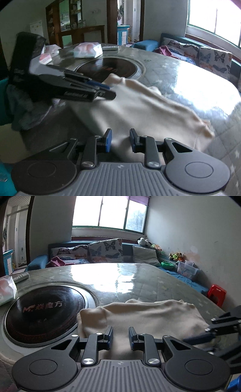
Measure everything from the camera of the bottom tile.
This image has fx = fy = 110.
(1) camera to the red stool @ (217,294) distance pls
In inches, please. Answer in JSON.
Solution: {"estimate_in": 49.9}
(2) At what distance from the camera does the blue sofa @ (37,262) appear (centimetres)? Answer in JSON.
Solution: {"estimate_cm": 96.3}
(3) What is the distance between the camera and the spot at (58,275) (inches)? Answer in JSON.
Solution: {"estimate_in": 15.1}
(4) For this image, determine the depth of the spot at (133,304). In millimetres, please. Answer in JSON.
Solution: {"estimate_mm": 227}
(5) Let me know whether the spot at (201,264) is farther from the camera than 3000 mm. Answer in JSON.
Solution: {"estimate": false}
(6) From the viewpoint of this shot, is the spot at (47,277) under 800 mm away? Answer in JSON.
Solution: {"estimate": true}
